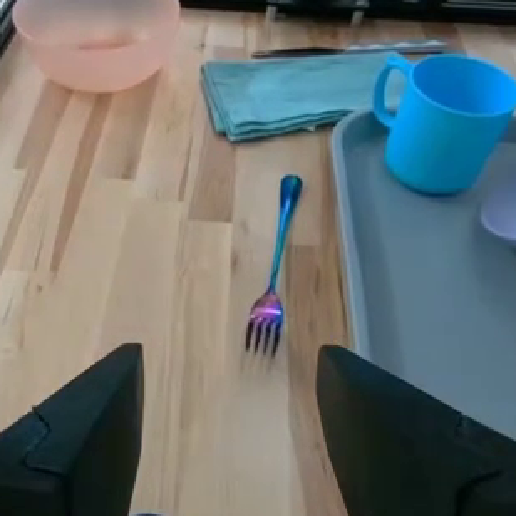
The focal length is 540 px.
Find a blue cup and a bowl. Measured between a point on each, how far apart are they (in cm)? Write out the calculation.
Blue cup: pixel (448, 123), depth: about 42.6 cm
Bowl: pixel (94, 17), depth: about 66.3 cm
Gap across the image: about 37.7 cm
Depth gap = 66.3 - 42.6 = 23.7 cm
Total distance = sqrt(gap across the image^2 + depth gap^2) = sqrt(37.7^2 + 23.7^2) = 44.5 cm
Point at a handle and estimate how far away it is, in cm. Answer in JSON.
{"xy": [399, 64], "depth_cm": 46.8}
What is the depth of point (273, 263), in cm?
43.4
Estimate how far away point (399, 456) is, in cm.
7.3
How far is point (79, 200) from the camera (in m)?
0.477
